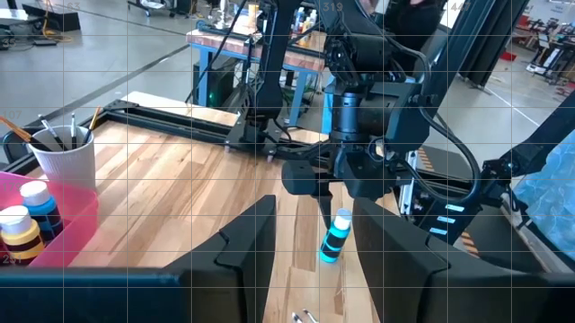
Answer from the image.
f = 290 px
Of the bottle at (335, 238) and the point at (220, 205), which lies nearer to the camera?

In this photo, of the bottle at (335, 238) and the point at (220, 205), the one closer to the camera is the bottle at (335, 238).

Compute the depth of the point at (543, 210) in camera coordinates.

Measured from the camera, the point at (543, 210) is 6.5 feet away.

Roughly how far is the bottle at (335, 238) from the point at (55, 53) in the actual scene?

The real-world distance between the bottle at (335, 238) and the point at (55, 53) is approximately 13.1 feet.

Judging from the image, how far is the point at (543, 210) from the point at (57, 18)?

In the real scene, the point at (543, 210) and the point at (57, 18) are separated by 17.6 feet, point to point.

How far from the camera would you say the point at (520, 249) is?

The camera sees the point at (520, 249) at a depth of 6.3 feet.

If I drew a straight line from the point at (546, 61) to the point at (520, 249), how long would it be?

From the point at (546, 61) to the point at (520, 249) it is 16.4 feet.

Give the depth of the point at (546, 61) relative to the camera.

In this image, the depth of the point at (546, 61) is roughly 16.7 feet.

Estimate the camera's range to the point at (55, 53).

From the viewpoint of this photo, the point at (55, 53) is 10.4 feet away.

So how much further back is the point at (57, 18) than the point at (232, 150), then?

Compared with the point at (232, 150), the point at (57, 18) is farther from the lens by 9.5 feet.

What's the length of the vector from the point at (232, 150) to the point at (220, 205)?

The distance from the point at (232, 150) to the point at (220, 205) is 0.6 feet.

